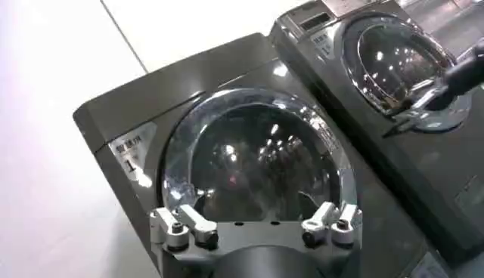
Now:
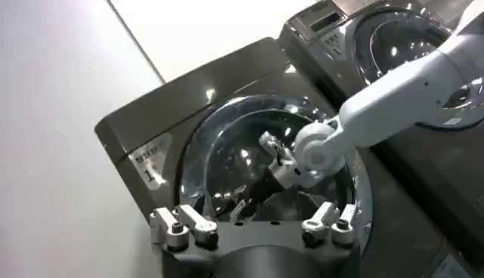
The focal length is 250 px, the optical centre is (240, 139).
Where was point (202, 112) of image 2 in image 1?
[188, 103]
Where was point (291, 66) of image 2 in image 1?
[280, 62]
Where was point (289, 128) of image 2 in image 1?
[276, 124]
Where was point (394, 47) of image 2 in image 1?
[380, 52]
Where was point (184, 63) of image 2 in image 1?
[171, 59]
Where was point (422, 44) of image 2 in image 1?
[406, 50]
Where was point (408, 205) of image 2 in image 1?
[391, 204]
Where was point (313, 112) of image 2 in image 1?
[301, 110]
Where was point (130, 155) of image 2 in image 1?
[110, 144]
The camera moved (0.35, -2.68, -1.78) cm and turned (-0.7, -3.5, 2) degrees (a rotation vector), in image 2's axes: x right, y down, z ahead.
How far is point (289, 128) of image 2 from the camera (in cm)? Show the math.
Same point in image 1: (276, 124)
Lens distortion: small
With the camera's turn undone = (276, 124) rotated by (0.7, 3.5, -2) degrees = (291, 119)
Disparity in y = 119 - 128 = -9 px, too small to triangulate
Estimated depth ~ 72.5 cm
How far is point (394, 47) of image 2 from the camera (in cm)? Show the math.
Same point in image 1: (380, 52)
Lens distortion: small
With the camera's turn undone = (380, 52) rotated by (0.7, 3.5, -2) degrees = (398, 40)
Disparity in y = 40 - 47 = -7 px, too small to triangulate
Estimated depth ~ 99.1 cm
